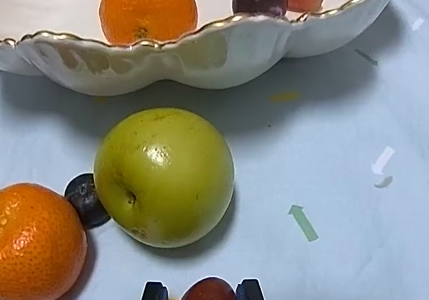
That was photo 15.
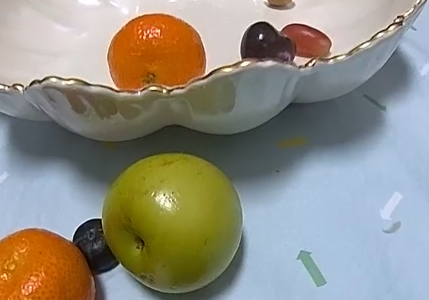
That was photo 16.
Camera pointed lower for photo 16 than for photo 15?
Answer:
no
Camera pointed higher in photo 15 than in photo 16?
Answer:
no
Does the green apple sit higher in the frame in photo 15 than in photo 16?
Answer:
yes
